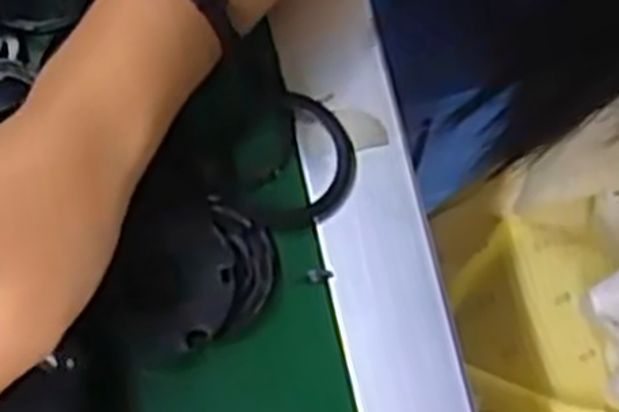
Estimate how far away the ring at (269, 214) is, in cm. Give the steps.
Endpoints: (322, 102), (256, 224)
Real size ≈ 5.0 cm
Size in the image = √((322 − 256)² + (224 − 102)²) = 139 px
Focal length ≈ 1030 px
Depth = focal length × real size ÷ size in the image = 1030 × 5.0 ÷ 139 = 37.1 cm
